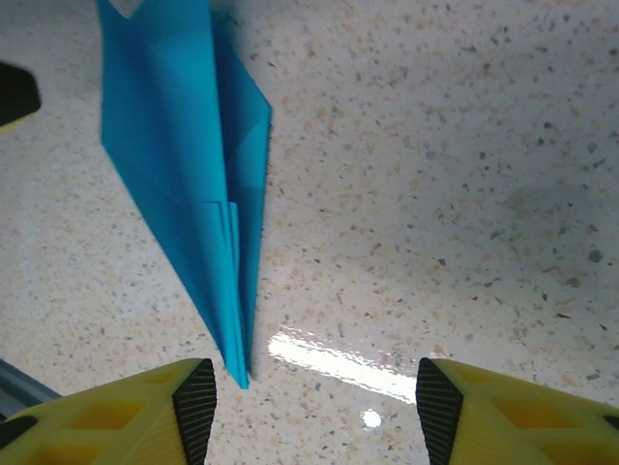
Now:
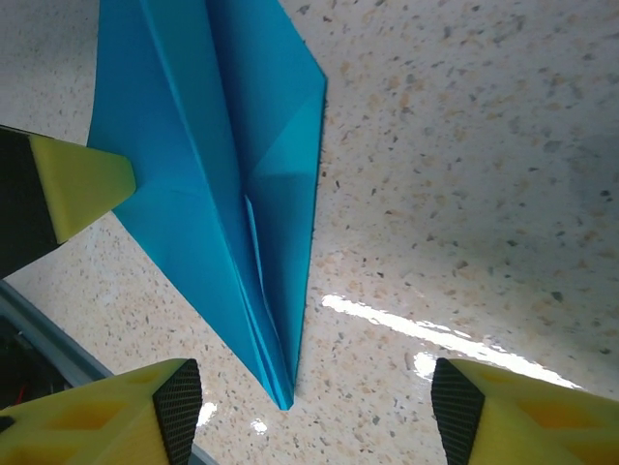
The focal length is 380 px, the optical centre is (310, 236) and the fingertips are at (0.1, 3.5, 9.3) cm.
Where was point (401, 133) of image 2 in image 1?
[329, 149]
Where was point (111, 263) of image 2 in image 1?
[66, 281]
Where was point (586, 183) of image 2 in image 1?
[453, 179]
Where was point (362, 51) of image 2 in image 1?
[298, 89]
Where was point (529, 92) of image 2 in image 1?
[414, 118]
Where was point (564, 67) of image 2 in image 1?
[433, 102]
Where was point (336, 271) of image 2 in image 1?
[281, 262]
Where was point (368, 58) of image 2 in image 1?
[302, 94]
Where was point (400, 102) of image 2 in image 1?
[327, 126]
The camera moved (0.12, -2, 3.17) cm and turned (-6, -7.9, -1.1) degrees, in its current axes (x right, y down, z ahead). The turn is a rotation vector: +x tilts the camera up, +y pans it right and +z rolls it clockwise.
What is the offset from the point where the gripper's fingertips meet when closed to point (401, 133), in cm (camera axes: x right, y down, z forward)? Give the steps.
In image 1: (329, 149)
Lens distortion: small
With the camera's turn undone = (329, 149) rotated by (6, 7.9, 1.1) degrees = (386, 105)
Disparity in y = 105 - 133 = -28 px
Pixels from centre = 105 - 236 = -131 px
Depth = (focal length * move down - pixels from centre * move ahead) / disparity = (380 * (-2) - (-131) * 3.17) / (-28) = (-760 - (-415.27)) / (-28) = -344.73 / (-28) = 12.3 cm
Right of the camera = (x - centre x) * depth / focal length = (401 - 310) * 12.3 / 380 = 2.9 cm
Down from the camera = (y - centre y) * depth / focal length = (133 - 236) * 12.3 / 380 = -3.3 cm
From the fingertips = (right, down, depth) - fingertips = (2.9, -3.3, 12.3) - (0.1, 3.5, 9.3) = (2.8, -6.8, 3.0) cm
Between the fingers? no
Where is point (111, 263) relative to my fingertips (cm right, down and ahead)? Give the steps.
In image 1: (66, 281)
Lens distortion: small
With the camera's turn undone = (66, 281) rotated by (6, 7.9, 1.1) degrees = (135, 235)
Disparity in y = 235 - 263 = -28 px
Pixels from centre = 235 - 236 = -1 px
Depth = (focal length * move down - pixels from centre * move ahead) / disparity = (380 * (-2) - (-1) * 3.17) / (-28) = (-760 - (-3.17)) / (-28) = -756.83 / (-28) = 27.0 cm
Right of the camera: about -14.3 cm
Down from the camera: about 2.0 cm
From the fingertips = (right, down, depth) - fingertips = (-14.3, 2.0, 27.0) - (0.1, 3.5, 9.3) = (-14.4, -1.5, 17.7) cm
Between the fingers? no
